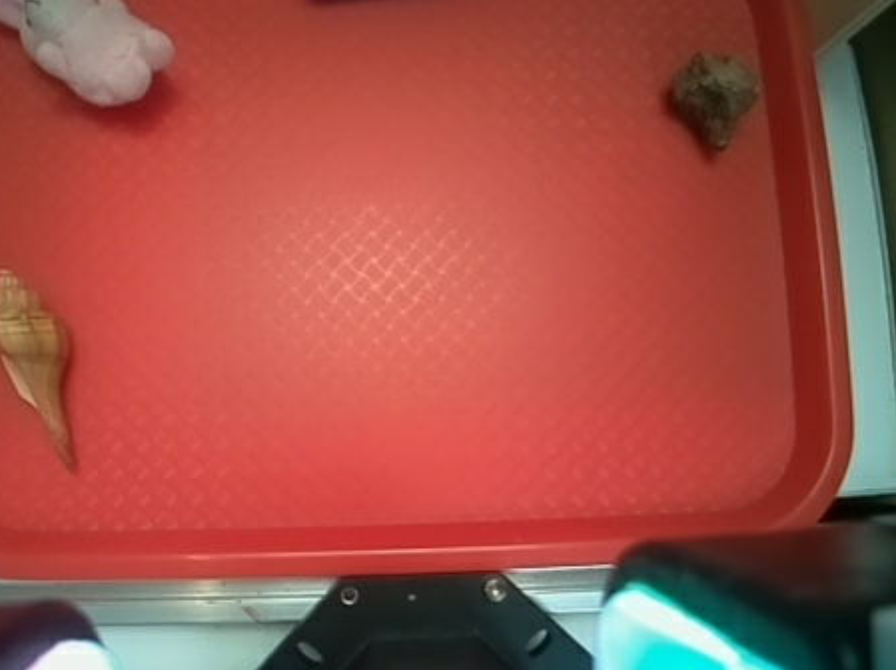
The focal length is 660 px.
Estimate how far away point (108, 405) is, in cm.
28.8
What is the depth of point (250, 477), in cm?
28.6
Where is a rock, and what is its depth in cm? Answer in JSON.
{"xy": [719, 96], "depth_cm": 28.0}
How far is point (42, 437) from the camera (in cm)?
28.7
